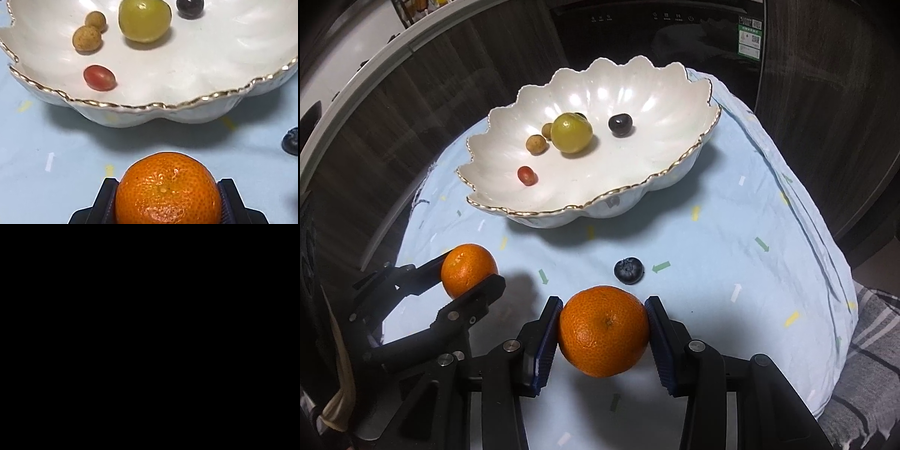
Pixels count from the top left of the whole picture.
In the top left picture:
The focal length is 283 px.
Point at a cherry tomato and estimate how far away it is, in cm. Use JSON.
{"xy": [100, 78], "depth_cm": 22.0}
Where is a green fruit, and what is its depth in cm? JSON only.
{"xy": [145, 17], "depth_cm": 23.2}
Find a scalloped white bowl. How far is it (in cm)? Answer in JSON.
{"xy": [264, 86], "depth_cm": 16.6}
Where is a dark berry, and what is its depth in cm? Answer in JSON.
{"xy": [190, 4], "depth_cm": 26.9}
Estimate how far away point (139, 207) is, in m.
0.097
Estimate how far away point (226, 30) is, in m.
0.268
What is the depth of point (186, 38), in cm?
26.3
